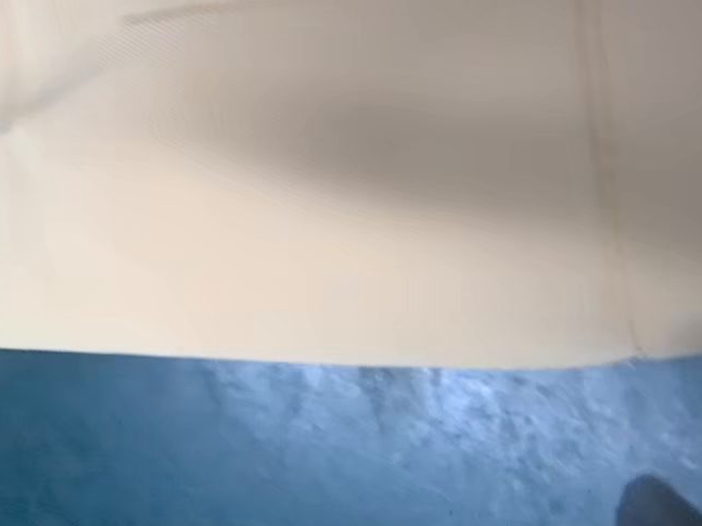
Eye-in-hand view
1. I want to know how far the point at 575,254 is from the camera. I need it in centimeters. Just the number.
15.0
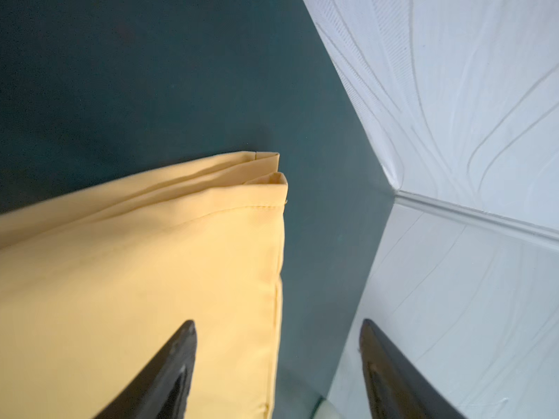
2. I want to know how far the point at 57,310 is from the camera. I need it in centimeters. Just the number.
9.7
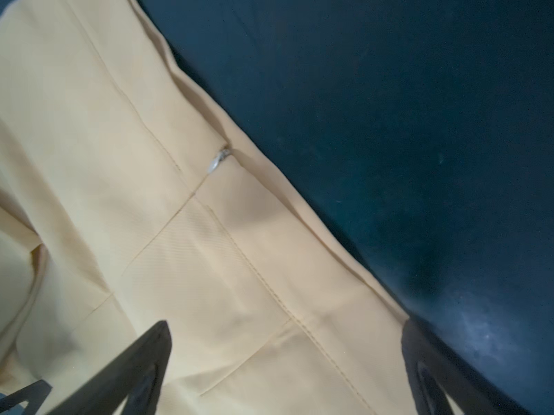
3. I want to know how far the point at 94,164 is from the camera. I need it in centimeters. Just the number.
18.0
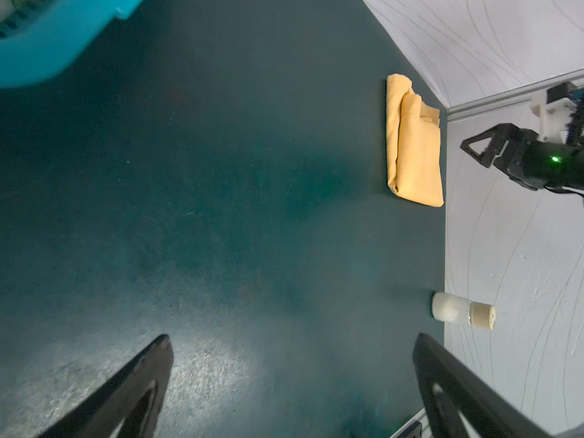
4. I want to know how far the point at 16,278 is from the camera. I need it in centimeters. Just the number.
15.4
